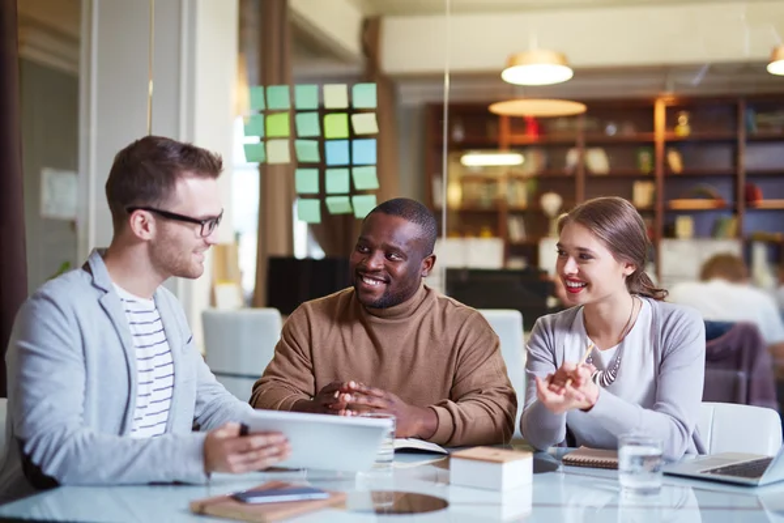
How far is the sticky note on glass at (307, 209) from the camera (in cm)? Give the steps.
Edge pixels: (308, 198), (308, 223)
Actual span ≈ 10.5 cm
Span in the image = 223 − 198 = 25 px
Focal length ≈ 1000 px
Distance from the camera = focal length × actual span / span in the image = 1000 × 10.5 / 25 = 420.0 cm
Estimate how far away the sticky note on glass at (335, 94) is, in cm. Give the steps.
Edge pixels: (323, 96), (348, 96)
Actual span ≈ 10.5 cm
Span in the image = 348 − 323 = 25 px
Distance from the camera = focal length × actual span / span in the image = 1000 × 10.5 / 25 = 420.0 cm
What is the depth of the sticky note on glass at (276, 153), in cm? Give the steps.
Edge pixels: (278, 139), (278, 164)
Actual span ≈ 10.6 cm
Span in the image = 164 − 139 = 25 px
Distance from the camera = focal length × actual span / span in the image = 1000 × 10.6 / 25 = 424.0 cm
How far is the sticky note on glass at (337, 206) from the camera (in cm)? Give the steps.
Edge pixels: (325, 204), (351, 204)
Actual span ≈ 10.7 cm
Span in the image = 351 − 325 = 26 px
Distance from the camera = focal length × actual span / span in the image = 1000 × 10.7 / 26 = 411.5 cm
